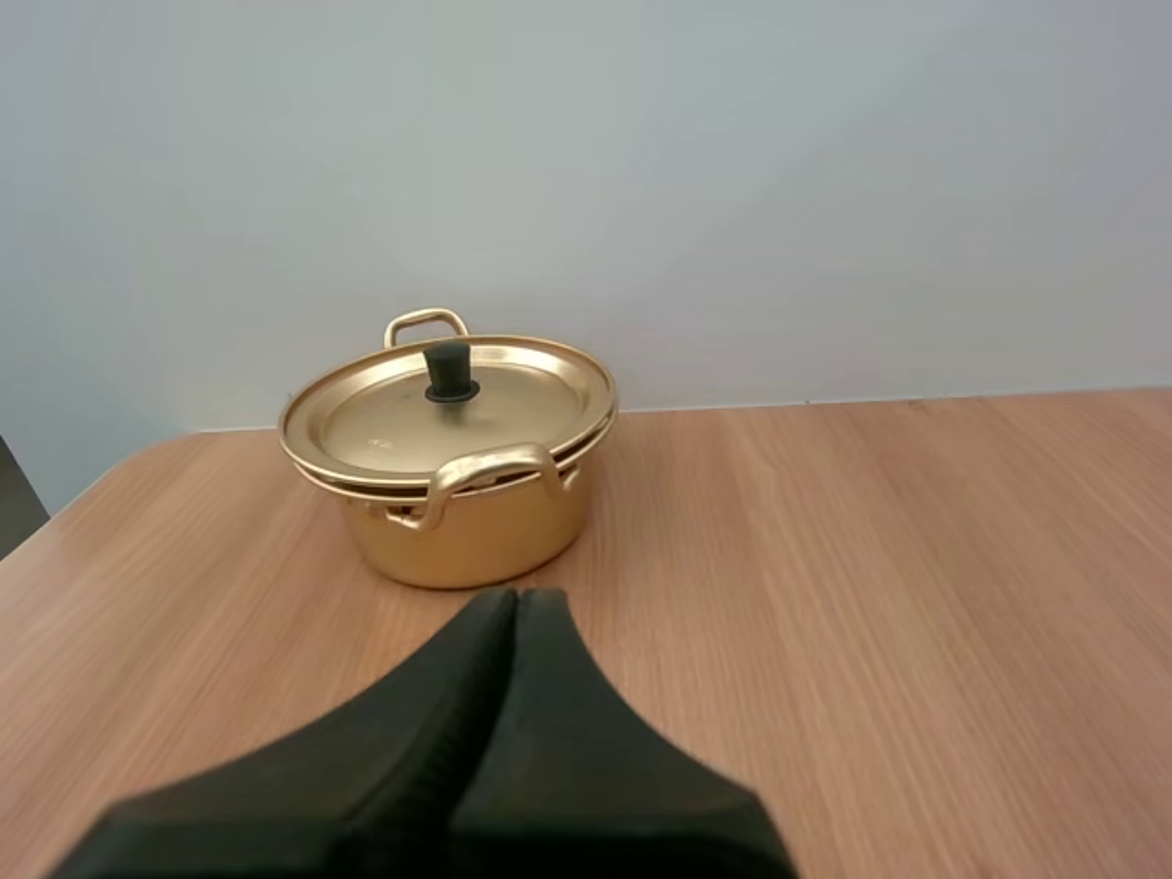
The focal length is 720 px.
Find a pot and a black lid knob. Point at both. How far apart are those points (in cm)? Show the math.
Pot: pixel (453, 447), depth ≈ 31.8 cm
Black lid knob: pixel (449, 358), depth ≈ 35.3 cm
Difference across the image ≈ 4.5 cm
Depth difference = 35.3 - 31.8 = 3.5 cm
Distance = √(difference across the image² + depth difference²) = √(4.5² + 3.5²) = 5.7 cm
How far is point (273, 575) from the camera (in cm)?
37.0
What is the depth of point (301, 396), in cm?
35.8
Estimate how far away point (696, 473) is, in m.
0.43
